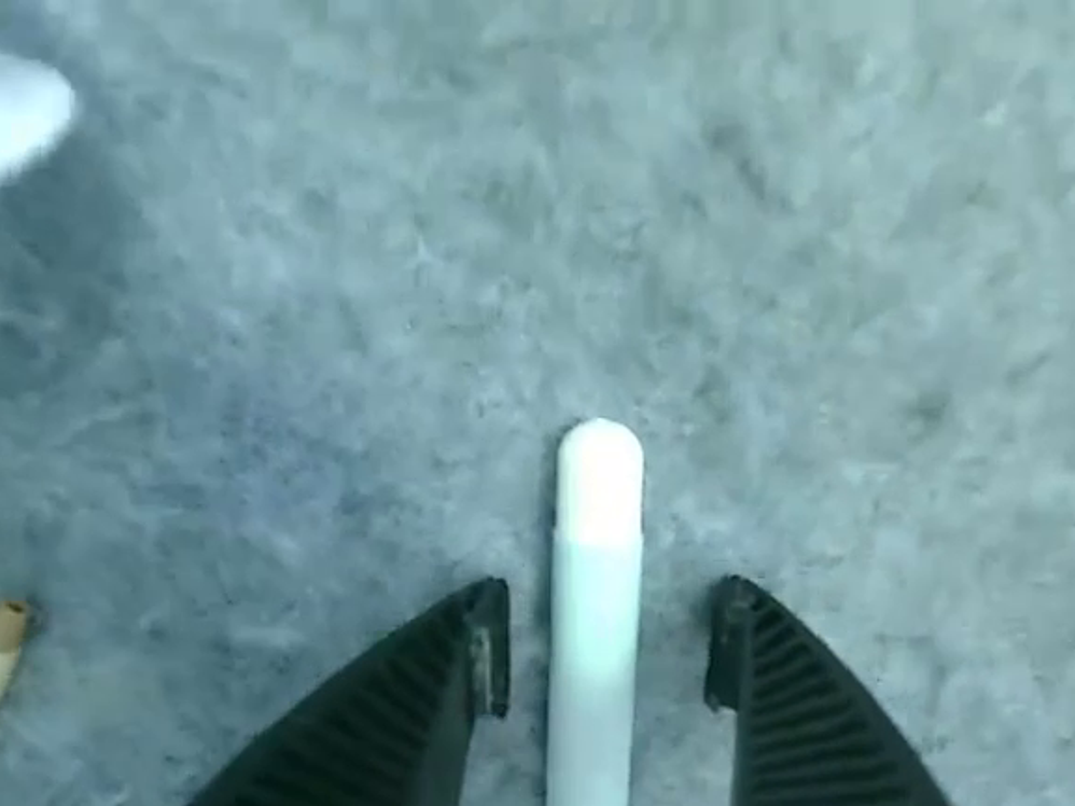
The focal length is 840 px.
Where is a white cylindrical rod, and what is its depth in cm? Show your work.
Pixel: (600, 458)
Endpoints: (551, 656), (635, 659)
Apparent size = sqrt((635 - 551)^2 + (659 - 656)^2) = 84 px
Actual size: about 1.2 cm
Distance = focal length * actual size / apparent size = 840 * 1.2 / 84 = 12.0 cm
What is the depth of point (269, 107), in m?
0.104
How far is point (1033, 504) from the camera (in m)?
0.119
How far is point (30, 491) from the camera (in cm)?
11.6
